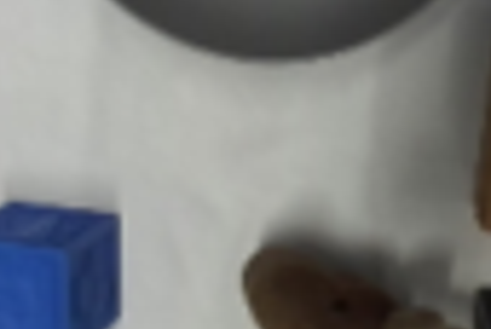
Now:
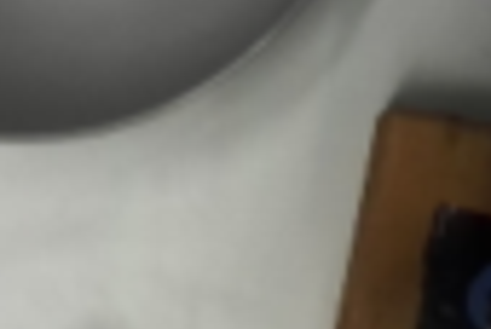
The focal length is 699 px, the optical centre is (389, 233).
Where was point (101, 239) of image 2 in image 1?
[305, 134]
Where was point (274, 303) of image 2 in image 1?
[428, 167]
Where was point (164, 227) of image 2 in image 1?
[349, 121]
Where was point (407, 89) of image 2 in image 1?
out of view
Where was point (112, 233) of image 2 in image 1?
[313, 129]
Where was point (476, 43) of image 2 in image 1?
out of view
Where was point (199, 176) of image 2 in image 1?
[371, 82]
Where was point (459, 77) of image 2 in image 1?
out of view
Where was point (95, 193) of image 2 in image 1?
[299, 102]
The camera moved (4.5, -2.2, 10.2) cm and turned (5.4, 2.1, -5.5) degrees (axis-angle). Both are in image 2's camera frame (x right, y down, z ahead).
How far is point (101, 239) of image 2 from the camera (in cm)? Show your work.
Match in image 1: (305, 134)
Lens distortion: small
Without the rotation = (305, 134) rotated by (-5.4, -2.1, 5.5) degrees = (287, 191)
Shift in x = 287 - 101 = 186 px
Pixels from centre = 287 - 389 = -102 px
Depth = (focal length * move right - pixels from centre * move ahead) / shift = (699 * 4.5 - (-102) * 10.2) / 186 = (3145.5 - (-1040.4)) / 186 = 4185.9 / 186 = 22.5 cm
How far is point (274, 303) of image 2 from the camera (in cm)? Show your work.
Match in image 1: (428, 167)
Lens distortion: small
Without the rotation = (428, 167) rotated by (-5.4, -2.1, 5.5) degrees = (405, 236)
Shift in x = 405 - 274 = 131 px
Pixels from centre = 405 - 389 = 16 px
Depth = (focal length * move right - pixels from centre * move ahead) / shift = (699 * 4.5 - 16 * 10.2) / 131 = (3145.5 - 163.2) / 131 = 2982.3 / 131 = 22.8 cm
